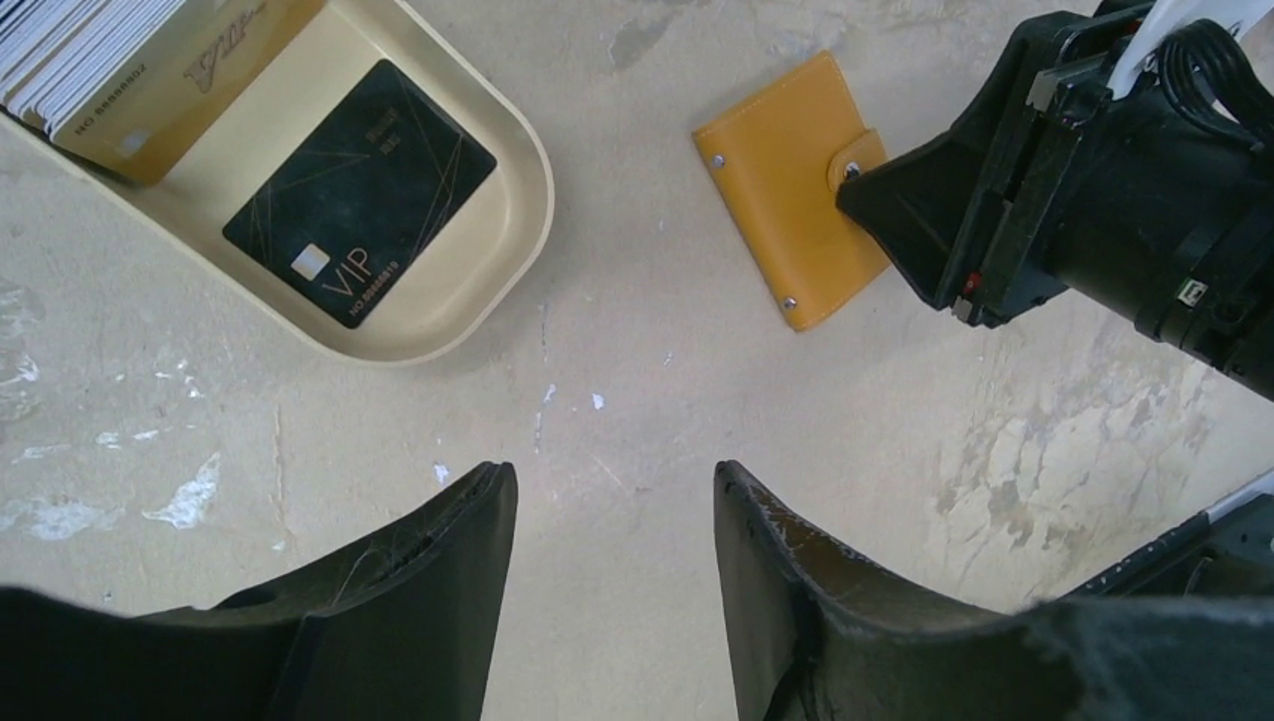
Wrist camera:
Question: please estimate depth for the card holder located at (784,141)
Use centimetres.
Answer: 28.3 cm

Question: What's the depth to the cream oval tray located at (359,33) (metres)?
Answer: 0.228 m

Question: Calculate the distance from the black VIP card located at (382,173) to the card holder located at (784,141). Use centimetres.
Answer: 16.7 cm

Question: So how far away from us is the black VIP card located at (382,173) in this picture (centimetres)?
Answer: 23.6 cm

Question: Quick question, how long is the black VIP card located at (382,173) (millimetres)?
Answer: 84 mm

